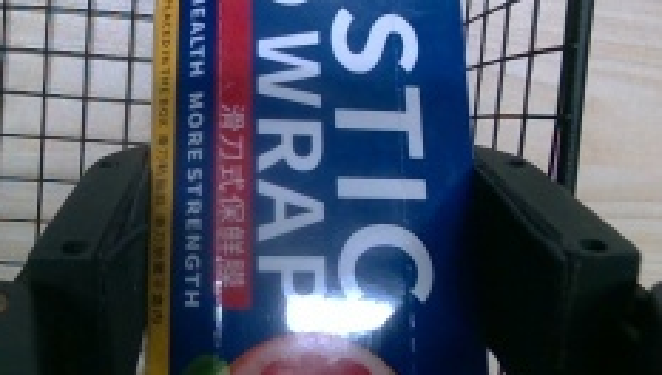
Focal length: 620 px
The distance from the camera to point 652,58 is 0.212 m.
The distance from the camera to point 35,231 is 0.180 m.
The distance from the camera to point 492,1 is 0.200 m.
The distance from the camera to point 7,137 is 0.176 m.
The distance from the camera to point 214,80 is 0.084 m.
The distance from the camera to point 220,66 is 0.084 m.
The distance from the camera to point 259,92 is 0.084 m.
